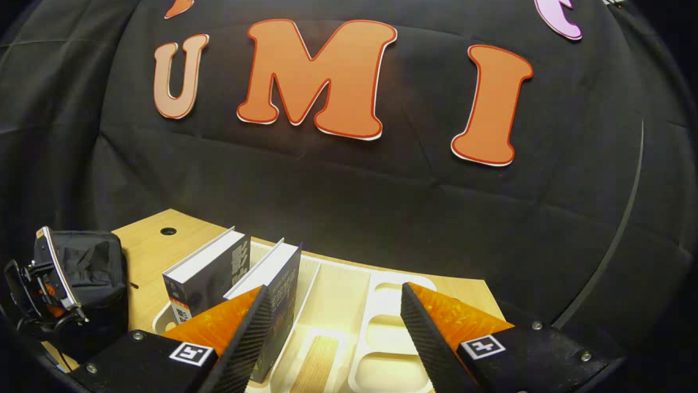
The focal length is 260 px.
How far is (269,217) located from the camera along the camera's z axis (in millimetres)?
662

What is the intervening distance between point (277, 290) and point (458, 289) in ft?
1.73

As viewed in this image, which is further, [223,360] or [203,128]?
[203,128]

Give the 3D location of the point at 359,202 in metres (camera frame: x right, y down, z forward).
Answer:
(0.024, 0.017, 0.582)

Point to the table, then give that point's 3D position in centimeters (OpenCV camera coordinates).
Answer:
(152, 265), at (-46.8, 19.8, 45.3)

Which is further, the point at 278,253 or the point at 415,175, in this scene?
the point at 415,175

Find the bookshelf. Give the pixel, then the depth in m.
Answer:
(365, 337), 0.235 m

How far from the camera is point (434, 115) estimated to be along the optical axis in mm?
465

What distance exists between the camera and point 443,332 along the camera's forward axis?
9.1 centimetres

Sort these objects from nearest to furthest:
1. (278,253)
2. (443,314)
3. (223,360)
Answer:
(223,360) → (443,314) → (278,253)

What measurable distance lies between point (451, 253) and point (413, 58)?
0.52 m

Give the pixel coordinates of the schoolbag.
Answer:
[84,270]

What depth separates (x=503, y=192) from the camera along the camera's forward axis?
50.2 centimetres

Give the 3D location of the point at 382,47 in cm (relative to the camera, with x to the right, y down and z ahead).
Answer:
(7.4, -33.6, 42.5)

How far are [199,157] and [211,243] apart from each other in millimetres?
486

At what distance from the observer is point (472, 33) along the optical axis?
37.8 cm

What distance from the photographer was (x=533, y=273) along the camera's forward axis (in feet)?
1.86

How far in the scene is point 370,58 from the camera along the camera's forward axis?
438 millimetres

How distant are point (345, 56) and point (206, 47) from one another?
1.293ft

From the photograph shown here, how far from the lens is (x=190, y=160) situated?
0.64m
